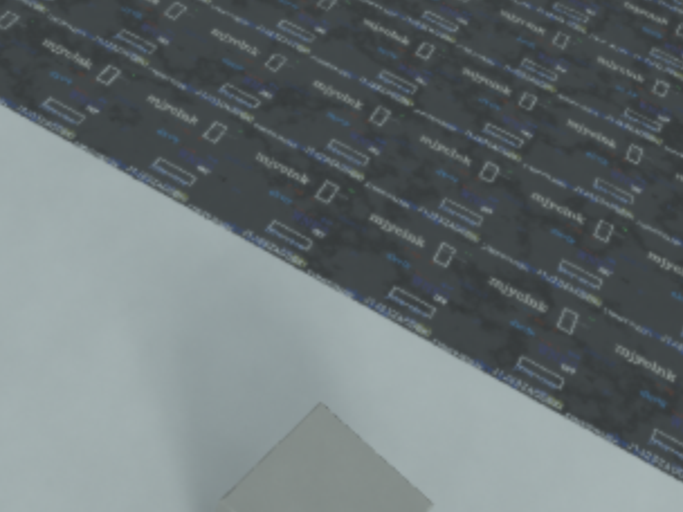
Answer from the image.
How far would I have to move to get from the surface at column 511, row 479 to the surface at column 344, row 331 in a straight line? Report lengths in cm. Answer in a sentence.
Answer: The direct distance between the surface at column 511, row 479 and the surface at column 344, row 331 works out to 7.1 centimetres.
Of the surface at column 344, row 331 and the surface at column 470, row 46, which has the smaller depth? Answer in a sentence.
Answer: Of the two, the surface at column 344, row 331 and the surface at column 470, row 46, the one nearest the camera is the surface at column 344, row 331.
Tell me how far into the scene the surface at column 201, row 156 sits, measured from the camera. Report lengths in cm. Answer in a sentence.
Answer: The surface at column 201, row 156 is at a depth of 117.6 centimetres.
